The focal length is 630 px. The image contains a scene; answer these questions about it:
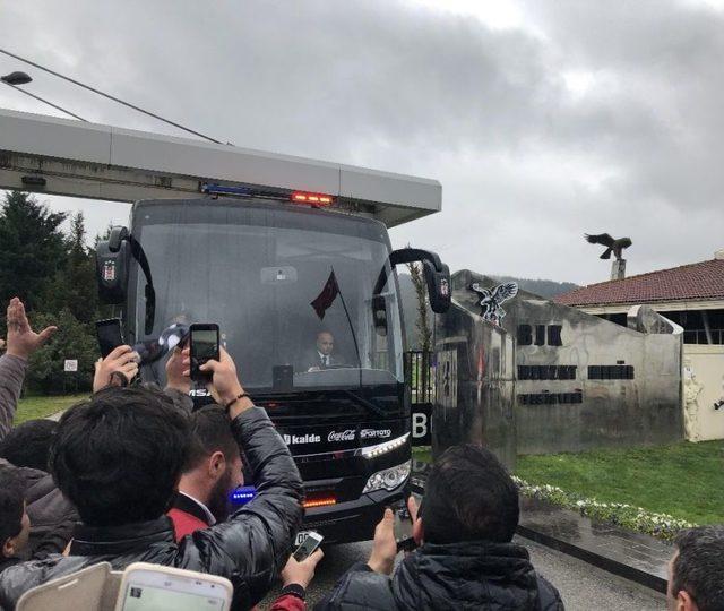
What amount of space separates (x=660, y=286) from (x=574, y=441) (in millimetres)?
17843

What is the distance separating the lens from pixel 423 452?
1148 cm

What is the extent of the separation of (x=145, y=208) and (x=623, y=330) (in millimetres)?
9893

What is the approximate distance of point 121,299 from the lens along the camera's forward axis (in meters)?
4.36

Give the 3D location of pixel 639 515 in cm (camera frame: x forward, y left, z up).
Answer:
(696, -305, -230)

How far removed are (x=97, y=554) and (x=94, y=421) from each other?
287mm

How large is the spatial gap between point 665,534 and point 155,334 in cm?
535

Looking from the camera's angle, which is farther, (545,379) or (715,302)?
(715,302)

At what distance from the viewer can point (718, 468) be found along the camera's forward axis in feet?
33.0

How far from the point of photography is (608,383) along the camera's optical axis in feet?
38.7

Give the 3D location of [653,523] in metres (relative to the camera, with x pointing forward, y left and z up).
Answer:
(6.64, -3.05, -2.28)

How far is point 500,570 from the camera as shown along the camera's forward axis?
1719 mm

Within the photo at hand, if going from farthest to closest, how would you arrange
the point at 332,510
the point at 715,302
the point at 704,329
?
the point at 704,329 > the point at 715,302 > the point at 332,510

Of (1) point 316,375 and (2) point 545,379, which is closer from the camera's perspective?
(1) point 316,375

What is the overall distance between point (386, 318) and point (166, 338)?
2327 mm

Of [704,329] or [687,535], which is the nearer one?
[687,535]

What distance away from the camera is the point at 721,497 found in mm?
8281

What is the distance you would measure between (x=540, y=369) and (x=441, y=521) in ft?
32.3

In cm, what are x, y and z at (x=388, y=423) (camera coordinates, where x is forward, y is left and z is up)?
(476, -20, -89)

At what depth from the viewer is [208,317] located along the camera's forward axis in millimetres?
4449

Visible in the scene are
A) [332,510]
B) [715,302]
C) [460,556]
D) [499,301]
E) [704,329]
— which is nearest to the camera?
[460,556]

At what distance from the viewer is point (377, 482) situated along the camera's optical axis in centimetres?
467

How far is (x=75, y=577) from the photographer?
1.18 m
